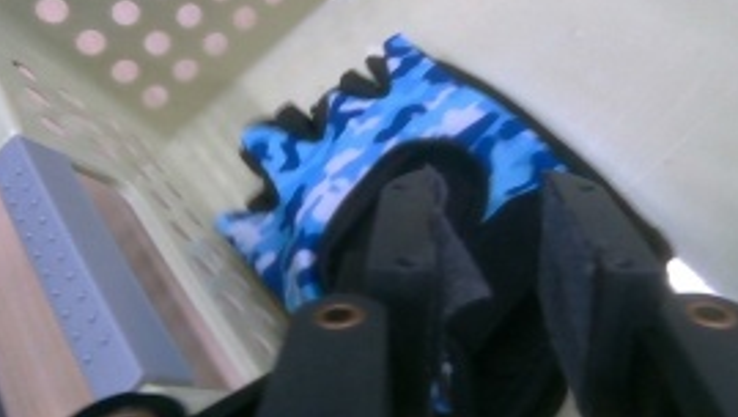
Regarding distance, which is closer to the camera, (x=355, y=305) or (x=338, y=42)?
(x=355, y=305)

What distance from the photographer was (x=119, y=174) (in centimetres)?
18.0

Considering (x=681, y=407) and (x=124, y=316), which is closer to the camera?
(x=681, y=407)

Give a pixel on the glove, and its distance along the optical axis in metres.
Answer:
(401,144), 0.176 metres

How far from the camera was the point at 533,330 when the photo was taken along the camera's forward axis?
0.440 ft

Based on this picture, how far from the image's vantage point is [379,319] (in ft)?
0.232

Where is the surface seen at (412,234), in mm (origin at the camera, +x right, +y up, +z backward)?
(6, -4, -83)

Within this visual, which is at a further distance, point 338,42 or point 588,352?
point 338,42

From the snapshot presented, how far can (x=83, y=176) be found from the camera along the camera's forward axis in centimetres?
16.4

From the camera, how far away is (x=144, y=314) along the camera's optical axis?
4.87 inches

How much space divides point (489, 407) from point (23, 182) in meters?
0.115

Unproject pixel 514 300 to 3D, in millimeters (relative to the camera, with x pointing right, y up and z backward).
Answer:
(33, -21, -134)

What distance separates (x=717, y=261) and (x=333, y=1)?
175mm

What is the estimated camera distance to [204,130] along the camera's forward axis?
0.799 ft

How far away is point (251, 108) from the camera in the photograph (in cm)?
24.0

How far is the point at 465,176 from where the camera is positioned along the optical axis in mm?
164

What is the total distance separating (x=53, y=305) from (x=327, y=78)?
0.135 m
